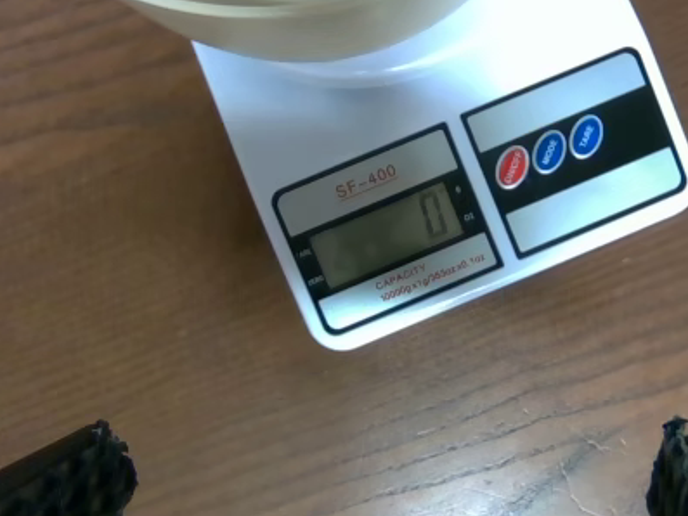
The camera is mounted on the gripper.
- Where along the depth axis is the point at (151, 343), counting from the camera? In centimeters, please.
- 22.4 centimeters
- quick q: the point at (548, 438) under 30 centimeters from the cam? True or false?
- true
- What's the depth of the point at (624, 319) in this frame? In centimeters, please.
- 20.2 centimeters
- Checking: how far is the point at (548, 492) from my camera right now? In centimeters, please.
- 20.0 centimeters
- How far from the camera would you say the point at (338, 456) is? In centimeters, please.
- 21.1 centimeters
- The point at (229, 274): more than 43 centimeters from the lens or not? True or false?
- false
